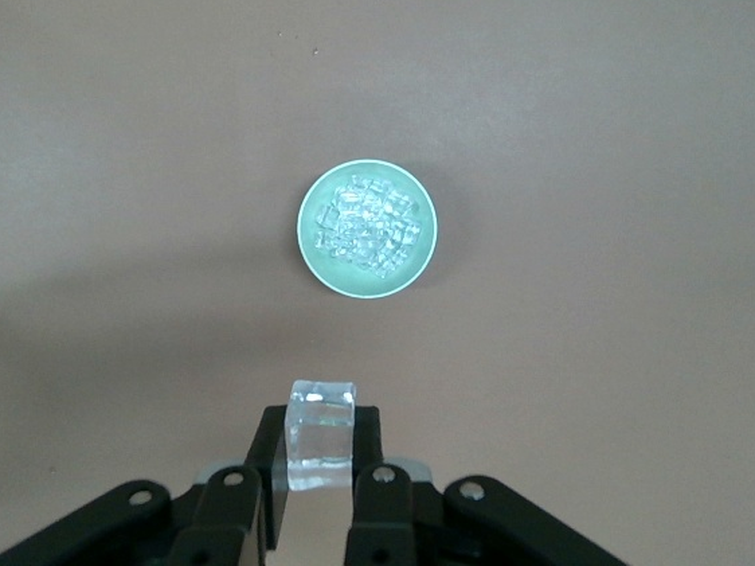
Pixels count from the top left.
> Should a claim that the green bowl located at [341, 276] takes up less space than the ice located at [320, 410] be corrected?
Yes
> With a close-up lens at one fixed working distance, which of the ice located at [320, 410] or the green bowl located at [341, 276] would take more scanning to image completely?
The green bowl
